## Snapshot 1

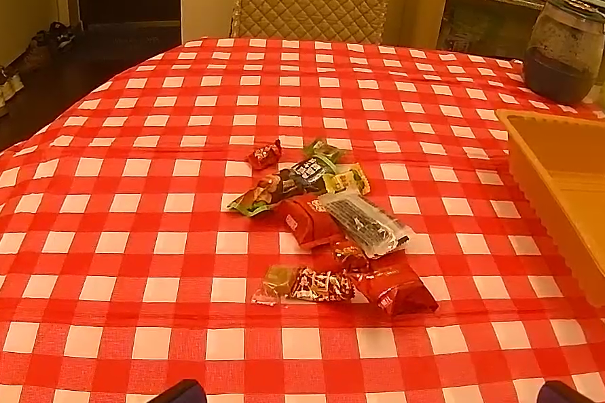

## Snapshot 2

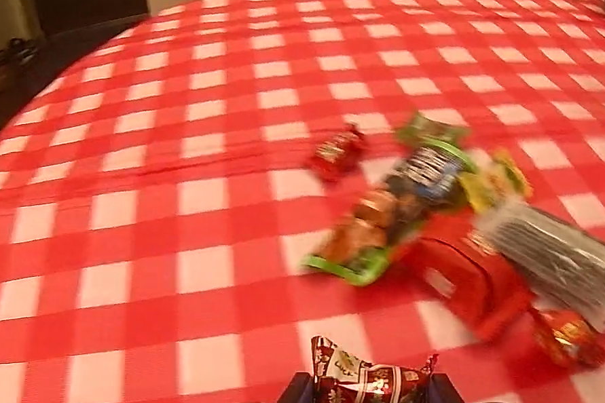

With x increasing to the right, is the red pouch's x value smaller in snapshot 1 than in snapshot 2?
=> Yes.
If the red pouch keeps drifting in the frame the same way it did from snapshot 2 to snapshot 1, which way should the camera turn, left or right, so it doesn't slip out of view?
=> Left.
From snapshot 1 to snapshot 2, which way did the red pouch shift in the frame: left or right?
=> Right.
